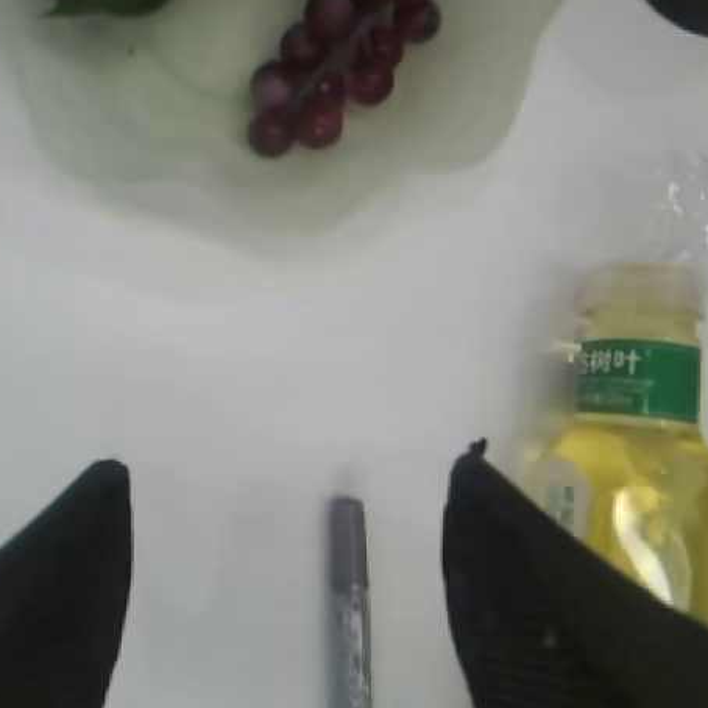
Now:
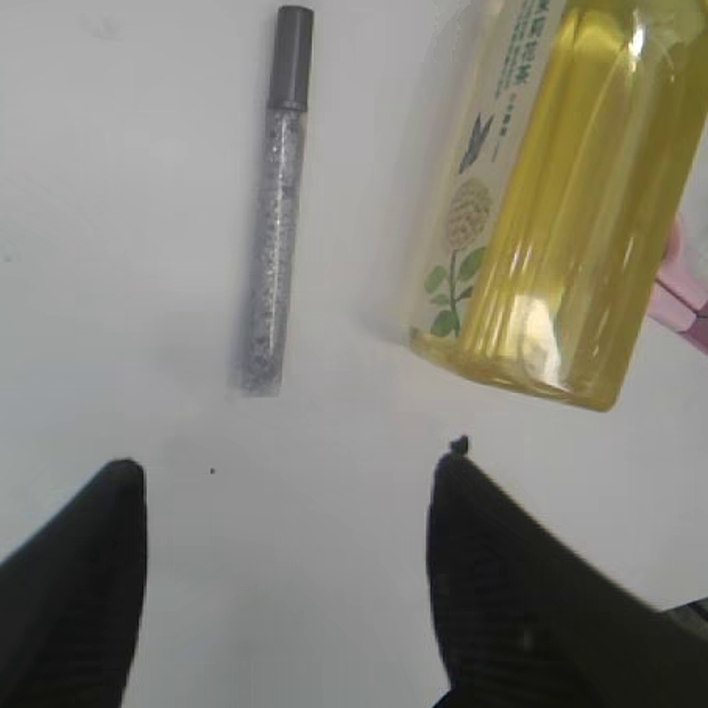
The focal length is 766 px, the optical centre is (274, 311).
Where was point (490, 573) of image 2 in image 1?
on the gripper
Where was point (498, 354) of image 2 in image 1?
out of view
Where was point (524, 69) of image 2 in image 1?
hidden
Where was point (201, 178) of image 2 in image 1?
[279, 659]
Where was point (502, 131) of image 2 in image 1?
hidden
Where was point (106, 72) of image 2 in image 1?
[186, 577]
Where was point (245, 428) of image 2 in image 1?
out of view
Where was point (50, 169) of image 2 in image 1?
[142, 676]
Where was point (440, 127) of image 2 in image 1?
hidden
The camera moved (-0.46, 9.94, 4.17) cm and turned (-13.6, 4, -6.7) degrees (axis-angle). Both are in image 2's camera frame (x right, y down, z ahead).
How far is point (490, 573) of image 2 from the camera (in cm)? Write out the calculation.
Match in image 1: it moves with the camera, so can't triangulate
Depth: about 9.1 cm
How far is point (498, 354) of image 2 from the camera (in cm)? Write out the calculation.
Match in image 1: out of view, so can't triangulate
Depth: about 23.0 cm
